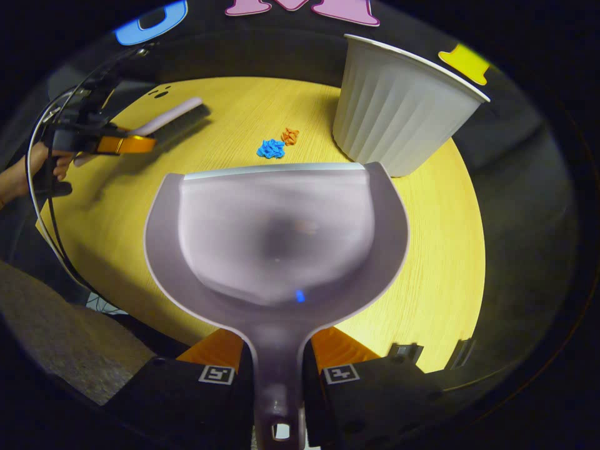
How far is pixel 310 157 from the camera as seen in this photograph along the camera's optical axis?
0.34 metres

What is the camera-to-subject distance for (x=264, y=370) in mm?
78

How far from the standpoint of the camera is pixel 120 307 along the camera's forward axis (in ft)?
0.60

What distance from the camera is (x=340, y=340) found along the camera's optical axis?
9.8 cm

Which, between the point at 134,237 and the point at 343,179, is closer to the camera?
the point at 343,179

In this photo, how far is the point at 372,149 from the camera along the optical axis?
0.926 feet

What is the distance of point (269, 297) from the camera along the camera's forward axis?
0.492ft

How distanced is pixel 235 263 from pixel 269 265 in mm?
29

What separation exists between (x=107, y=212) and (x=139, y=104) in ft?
1.83

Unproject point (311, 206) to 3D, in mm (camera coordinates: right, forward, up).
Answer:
(10, 175, 18)

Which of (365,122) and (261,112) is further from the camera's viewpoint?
(261,112)

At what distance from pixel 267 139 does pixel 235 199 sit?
23.6 centimetres

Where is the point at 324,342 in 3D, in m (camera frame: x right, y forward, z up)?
(0.016, 0.097, -0.077)

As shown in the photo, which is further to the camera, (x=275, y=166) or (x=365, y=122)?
(x=365, y=122)

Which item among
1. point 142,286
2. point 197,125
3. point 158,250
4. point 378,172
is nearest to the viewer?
point 158,250

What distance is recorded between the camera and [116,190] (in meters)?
0.27

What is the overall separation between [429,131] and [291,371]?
308mm

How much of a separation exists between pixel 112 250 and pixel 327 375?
0.36 m

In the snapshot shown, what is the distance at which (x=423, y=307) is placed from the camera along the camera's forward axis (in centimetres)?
23.1

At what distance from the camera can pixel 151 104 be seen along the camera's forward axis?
1.351 ft

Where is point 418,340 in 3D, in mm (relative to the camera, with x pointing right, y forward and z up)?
(181, 208, -186)

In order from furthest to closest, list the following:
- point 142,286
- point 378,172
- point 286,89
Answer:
point 286,89 → point 142,286 → point 378,172

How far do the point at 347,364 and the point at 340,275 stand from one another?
9.2cm
